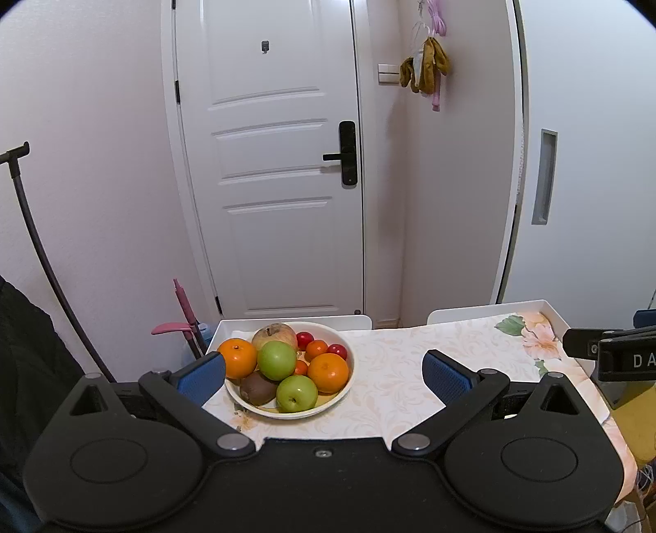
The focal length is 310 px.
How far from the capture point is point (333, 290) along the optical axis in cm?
151.2

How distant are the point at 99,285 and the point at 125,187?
34.9cm

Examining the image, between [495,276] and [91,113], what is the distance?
1.154 metres

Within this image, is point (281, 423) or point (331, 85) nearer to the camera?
point (281, 423)

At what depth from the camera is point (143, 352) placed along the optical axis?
0.925 m

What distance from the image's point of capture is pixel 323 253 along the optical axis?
1410 millimetres

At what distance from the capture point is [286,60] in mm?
980

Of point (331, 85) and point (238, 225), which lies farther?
point (238, 225)

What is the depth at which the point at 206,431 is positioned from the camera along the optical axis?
0.063 meters

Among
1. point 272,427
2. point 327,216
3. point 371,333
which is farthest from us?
point 327,216

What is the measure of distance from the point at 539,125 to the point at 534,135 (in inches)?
0.98

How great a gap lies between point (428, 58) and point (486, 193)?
36.9cm

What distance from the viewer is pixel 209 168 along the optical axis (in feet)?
3.945

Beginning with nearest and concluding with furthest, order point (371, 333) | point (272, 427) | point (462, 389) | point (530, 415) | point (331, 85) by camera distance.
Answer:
point (530, 415) < point (462, 389) < point (272, 427) < point (371, 333) < point (331, 85)

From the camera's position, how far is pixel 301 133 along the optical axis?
1.140 metres

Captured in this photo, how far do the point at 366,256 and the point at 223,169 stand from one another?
2.493ft

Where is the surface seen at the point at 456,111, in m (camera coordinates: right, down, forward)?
(0.335, -0.437, 0.629)

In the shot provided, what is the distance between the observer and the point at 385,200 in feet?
4.198

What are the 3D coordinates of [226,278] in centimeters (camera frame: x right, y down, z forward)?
(-48.1, -3.3, 147.5)

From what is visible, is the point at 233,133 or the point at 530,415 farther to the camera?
the point at 233,133

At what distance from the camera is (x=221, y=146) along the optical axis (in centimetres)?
115.8

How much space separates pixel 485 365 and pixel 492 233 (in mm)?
291

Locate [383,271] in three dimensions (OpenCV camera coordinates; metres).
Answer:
(0.291, -0.065, 1.461)
